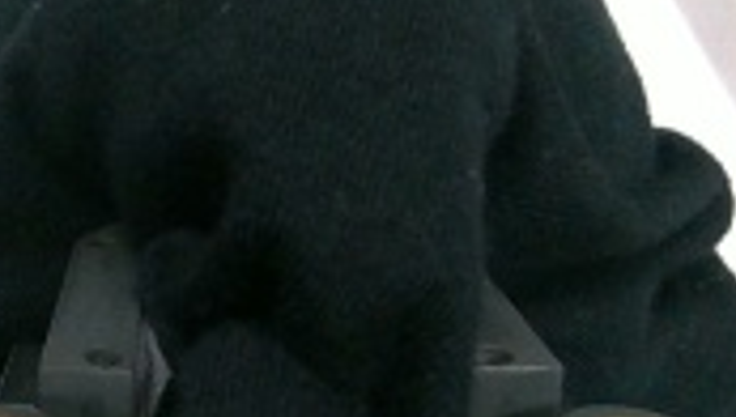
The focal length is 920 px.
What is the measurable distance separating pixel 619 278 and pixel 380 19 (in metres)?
0.052

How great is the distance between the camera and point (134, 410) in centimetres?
8.1

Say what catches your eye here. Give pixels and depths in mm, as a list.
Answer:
- black cloth (299, 48): 86 mm

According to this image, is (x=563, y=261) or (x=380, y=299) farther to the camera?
(x=563, y=261)

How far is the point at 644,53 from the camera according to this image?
20.4 cm

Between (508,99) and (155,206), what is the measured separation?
3.7 cm

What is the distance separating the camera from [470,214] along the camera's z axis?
83 mm

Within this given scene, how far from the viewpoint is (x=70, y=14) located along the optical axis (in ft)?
0.312

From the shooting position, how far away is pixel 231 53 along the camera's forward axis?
0.086 m

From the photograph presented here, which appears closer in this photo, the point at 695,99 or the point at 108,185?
the point at 108,185

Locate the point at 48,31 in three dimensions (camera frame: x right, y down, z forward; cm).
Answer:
(-3.4, -1.9, 9.7)

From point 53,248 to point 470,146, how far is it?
0.191 feet

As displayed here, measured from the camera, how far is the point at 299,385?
7.5cm

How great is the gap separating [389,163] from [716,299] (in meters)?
0.062

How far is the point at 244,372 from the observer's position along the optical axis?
7.5cm

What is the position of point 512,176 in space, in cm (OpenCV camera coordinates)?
(1.6, -0.3, 11.0)

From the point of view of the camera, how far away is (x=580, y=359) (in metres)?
0.118

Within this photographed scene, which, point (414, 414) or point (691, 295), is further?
point (691, 295)
